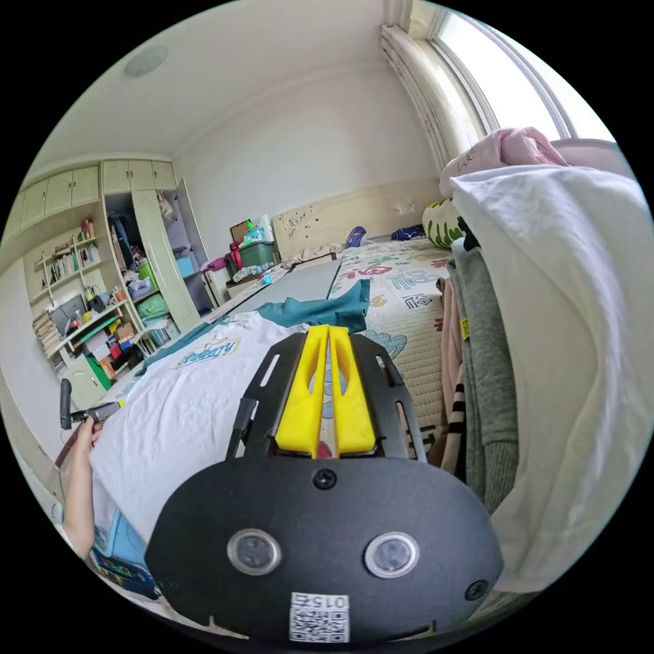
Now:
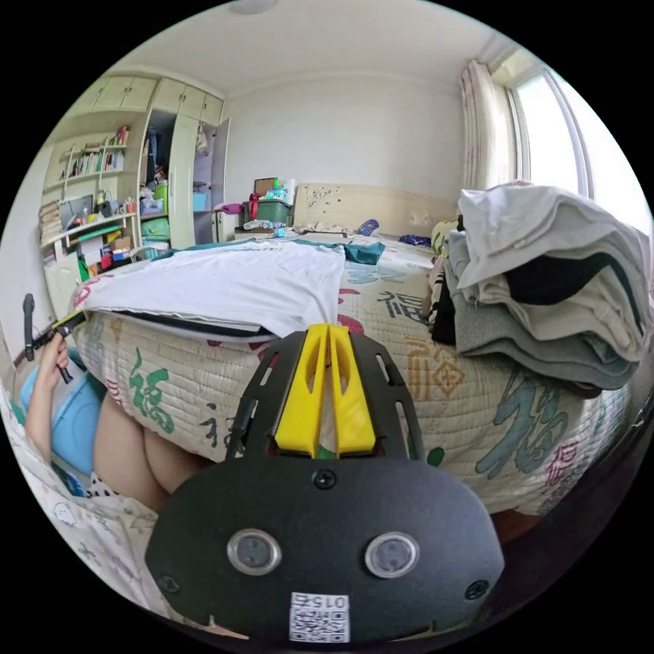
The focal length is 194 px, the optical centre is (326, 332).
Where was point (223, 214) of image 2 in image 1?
[211, 272]
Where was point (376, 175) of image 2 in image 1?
[344, 180]
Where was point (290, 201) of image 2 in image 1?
[270, 238]
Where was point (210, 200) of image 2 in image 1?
[195, 261]
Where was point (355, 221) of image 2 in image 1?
[340, 234]
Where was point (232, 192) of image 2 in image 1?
[212, 248]
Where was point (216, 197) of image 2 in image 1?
[200, 256]
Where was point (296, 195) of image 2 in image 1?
[273, 230]
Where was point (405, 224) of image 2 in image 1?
[391, 219]
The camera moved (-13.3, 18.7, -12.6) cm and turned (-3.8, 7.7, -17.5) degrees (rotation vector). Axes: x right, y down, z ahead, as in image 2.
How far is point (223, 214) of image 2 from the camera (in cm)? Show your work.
Same point in image 1: (211, 272)
Lens distortion: too large to triangulate
Depth ≈ 227.8 cm
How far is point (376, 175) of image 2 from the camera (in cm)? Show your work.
Same point in image 1: (344, 180)
Lens distortion: too large to triangulate
Depth ≈ 216.7 cm
